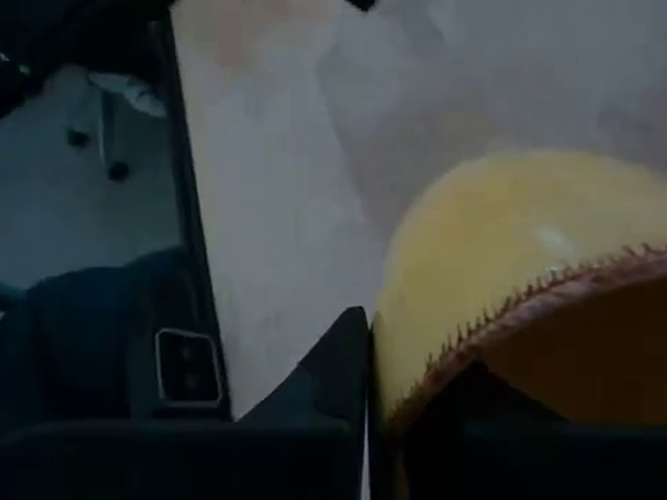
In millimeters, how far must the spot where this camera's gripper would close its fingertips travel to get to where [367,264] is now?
149

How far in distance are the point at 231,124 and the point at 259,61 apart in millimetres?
59

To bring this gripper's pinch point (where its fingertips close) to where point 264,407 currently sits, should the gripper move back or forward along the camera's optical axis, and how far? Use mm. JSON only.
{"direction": "back", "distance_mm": 49}

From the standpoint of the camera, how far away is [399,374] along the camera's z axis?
0.073m

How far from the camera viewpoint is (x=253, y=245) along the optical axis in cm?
30.4

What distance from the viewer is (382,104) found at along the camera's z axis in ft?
0.961

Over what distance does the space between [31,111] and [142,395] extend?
2.607m

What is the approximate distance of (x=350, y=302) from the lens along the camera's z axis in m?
0.254

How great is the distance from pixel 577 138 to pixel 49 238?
2.019 meters

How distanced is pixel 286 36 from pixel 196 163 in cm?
12.6

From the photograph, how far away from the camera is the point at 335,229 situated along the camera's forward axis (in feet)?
0.907

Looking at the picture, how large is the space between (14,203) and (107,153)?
712mm

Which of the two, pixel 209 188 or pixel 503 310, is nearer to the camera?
pixel 503 310

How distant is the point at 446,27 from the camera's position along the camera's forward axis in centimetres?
29.0

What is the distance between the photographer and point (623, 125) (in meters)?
0.217

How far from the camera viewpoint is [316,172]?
30.0 cm

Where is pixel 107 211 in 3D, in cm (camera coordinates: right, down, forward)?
(-84.0, -14.2, 166.0)

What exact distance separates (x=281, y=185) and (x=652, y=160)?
0.693 ft

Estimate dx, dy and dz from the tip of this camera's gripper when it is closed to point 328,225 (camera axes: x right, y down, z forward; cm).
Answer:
(-1.3, -3.4, 17.1)

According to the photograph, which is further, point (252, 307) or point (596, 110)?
point (252, 307)

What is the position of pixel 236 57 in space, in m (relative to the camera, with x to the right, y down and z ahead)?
(-0.083, -0.166, 0.386)

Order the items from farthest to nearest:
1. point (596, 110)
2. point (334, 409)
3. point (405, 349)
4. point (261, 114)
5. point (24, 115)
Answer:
1. point (24, 115)
2. point (261, 114)
3. point (596, 110)
4. point (405, 349)
5. point (334, 409)

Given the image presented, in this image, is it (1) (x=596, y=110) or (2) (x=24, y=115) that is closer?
(1) (x=596, y=110)

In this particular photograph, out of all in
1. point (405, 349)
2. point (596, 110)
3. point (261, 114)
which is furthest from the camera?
point (261, 114)

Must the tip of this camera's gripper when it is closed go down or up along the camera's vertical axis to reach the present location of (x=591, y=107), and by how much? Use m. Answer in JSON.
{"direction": "up", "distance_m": 0.092}

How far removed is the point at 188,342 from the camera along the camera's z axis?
26.3 cm

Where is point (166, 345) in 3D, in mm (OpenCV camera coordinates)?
(-93, 53, 249)
